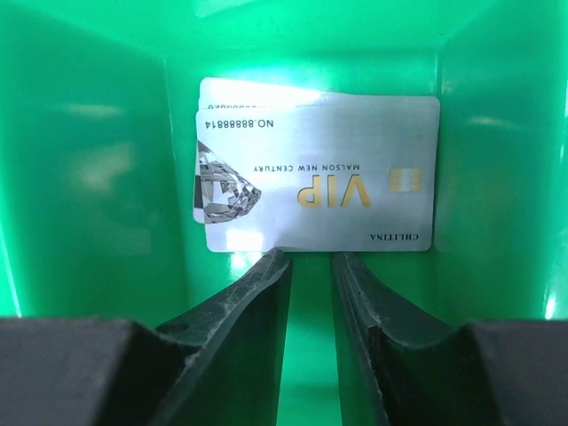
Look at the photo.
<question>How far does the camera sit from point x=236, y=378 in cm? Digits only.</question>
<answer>6.0</answer>
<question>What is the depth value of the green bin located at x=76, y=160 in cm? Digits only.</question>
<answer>10.1</answer>
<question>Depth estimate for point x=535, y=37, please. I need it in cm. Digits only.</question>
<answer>7.0</answer>
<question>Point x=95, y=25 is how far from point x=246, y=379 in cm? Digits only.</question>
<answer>9.9</answer>
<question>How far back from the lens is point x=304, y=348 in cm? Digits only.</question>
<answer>16.0</answer>
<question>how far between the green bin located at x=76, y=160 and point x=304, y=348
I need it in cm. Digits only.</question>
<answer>11.0</answer>
